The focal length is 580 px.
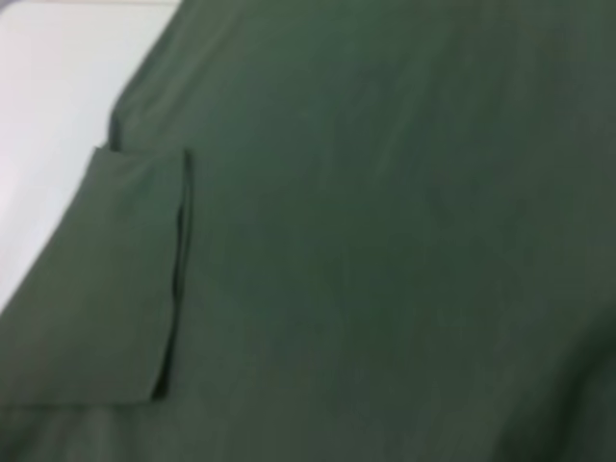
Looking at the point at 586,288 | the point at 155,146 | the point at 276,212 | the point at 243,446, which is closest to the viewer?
the point at 586,288

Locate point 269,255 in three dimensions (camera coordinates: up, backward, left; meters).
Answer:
(-0.014, -0.363, 0.028)

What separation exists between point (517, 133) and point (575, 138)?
0.030 metres

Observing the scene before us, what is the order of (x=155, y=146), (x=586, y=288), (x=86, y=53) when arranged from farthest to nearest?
1. (x=86, y=53)
2. (x=155, y=146)
3. (x=586, y=288)

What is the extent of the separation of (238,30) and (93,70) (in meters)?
0.162

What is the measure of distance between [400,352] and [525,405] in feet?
0.207

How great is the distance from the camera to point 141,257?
0.412 metres

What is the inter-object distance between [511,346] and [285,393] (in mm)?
122

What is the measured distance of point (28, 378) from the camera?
411mm

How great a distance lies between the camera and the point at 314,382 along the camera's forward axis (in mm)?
313

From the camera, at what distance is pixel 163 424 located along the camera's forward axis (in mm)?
345

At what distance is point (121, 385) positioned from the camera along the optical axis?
0.370 m

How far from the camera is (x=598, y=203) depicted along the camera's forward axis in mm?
287

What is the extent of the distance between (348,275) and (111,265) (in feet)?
0.624

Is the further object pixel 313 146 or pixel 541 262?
pixel 313 146

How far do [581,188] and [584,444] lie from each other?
0.123 m

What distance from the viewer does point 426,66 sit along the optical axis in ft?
1.218

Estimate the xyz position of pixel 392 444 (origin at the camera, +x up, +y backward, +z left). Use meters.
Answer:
(-0.101, -0.281, -0.037)

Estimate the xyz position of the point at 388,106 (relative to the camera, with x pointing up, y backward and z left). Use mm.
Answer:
(81, -373, -47)

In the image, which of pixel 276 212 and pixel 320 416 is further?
pixel 276 212

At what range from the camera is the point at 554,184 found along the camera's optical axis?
301 millimetres

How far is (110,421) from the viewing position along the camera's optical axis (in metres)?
0.363

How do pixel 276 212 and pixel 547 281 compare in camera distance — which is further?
pixel 276 212
